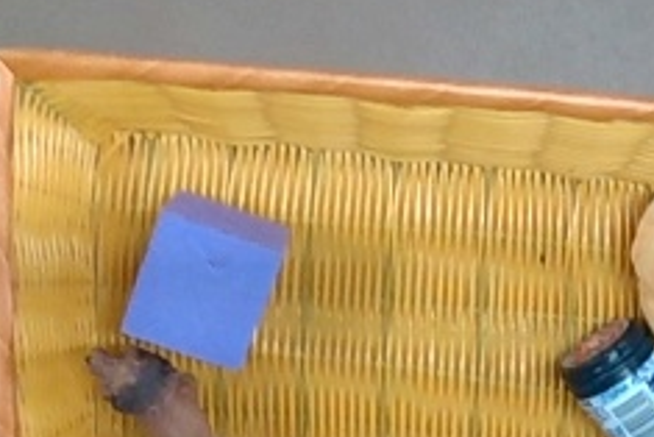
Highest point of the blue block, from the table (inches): 3
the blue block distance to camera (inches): 19
